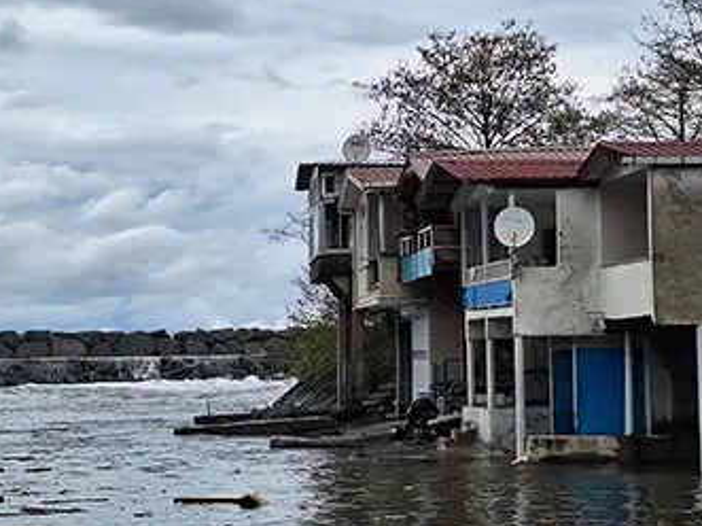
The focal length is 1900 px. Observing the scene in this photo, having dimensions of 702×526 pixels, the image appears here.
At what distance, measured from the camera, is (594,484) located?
1199 inches

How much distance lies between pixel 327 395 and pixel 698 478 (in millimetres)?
25373

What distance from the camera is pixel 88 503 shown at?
2938cm

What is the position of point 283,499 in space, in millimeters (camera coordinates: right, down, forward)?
(-1034, 3613, 29036)

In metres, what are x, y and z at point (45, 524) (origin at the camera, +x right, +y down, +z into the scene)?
(-4.22, 3.62, 26.07)

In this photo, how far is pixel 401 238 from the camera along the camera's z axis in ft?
150

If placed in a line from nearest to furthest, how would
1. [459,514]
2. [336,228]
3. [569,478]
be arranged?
[459,514] < [569,478] < [336,228]

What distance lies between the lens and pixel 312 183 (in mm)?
54390

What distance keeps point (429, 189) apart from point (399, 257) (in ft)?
21.4

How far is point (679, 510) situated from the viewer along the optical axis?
26.2 meters

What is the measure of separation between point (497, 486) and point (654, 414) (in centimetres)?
617

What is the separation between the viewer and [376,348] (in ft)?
177

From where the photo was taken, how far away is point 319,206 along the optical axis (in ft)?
175

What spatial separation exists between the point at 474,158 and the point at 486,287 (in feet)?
9.69

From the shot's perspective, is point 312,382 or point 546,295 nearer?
point 546,295

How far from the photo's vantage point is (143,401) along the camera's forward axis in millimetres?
75889

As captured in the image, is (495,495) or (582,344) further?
(582,344)

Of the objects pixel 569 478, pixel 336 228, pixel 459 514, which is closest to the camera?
pixel 459 514

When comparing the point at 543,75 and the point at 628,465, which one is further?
the point at 543,75

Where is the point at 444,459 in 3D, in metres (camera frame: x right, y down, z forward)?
(1.77, 3.74, 36.41)

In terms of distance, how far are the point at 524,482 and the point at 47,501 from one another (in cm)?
772

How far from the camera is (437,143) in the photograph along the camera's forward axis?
191 ft

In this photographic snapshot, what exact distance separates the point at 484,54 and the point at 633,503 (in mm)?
32307
